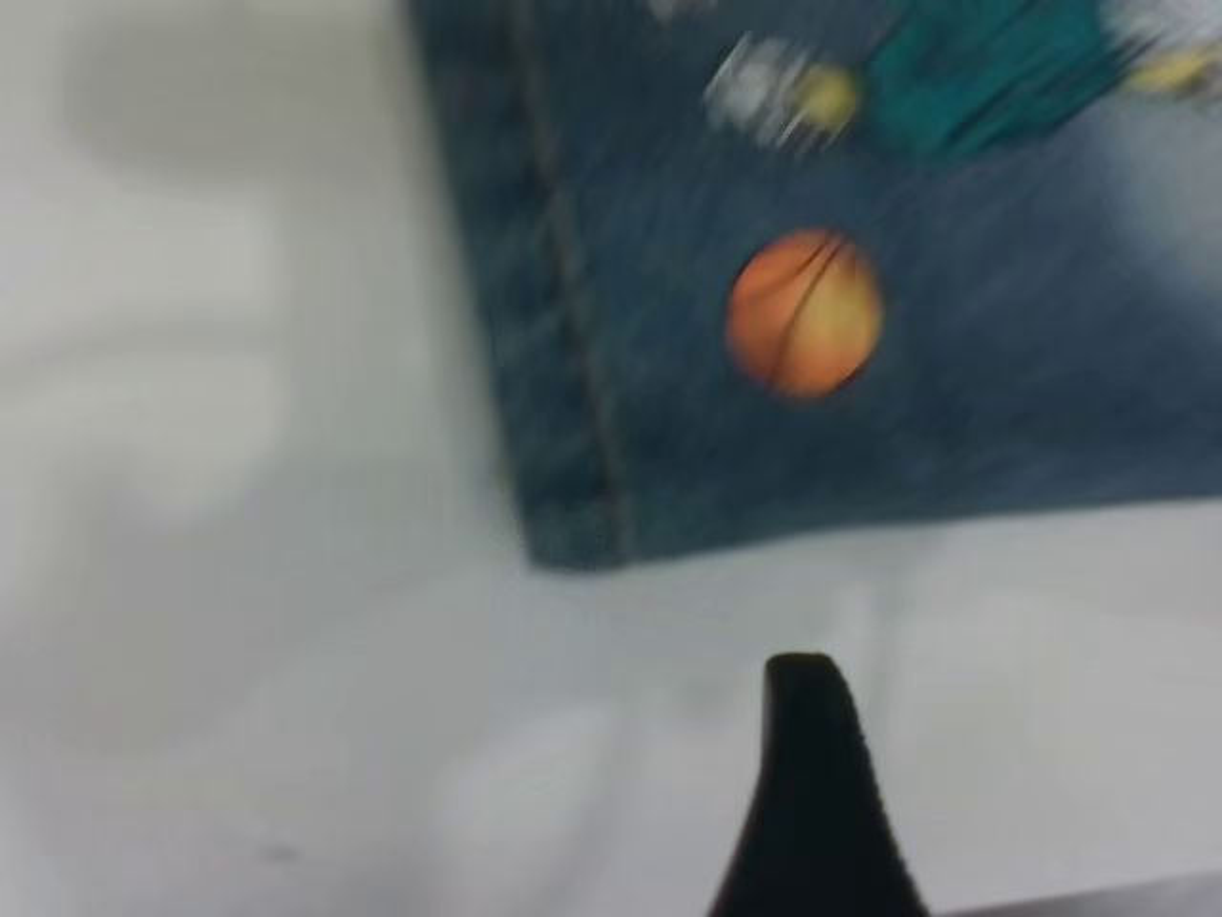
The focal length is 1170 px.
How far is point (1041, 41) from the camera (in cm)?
20.2
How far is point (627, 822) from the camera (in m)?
0.212
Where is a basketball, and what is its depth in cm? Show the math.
Position in the image: (804, 314)
Endpoints: (747, 373), (863, 257)
Apparent span = √((863 - 747)² + (373 - 257)²) = 164 px
Actual span ≈ 2.8 cm
Distance from the camera = focal length · actual span / apparent span = 1170 · 2.8 / 164 = 20.0 cm
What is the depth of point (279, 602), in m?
0.196
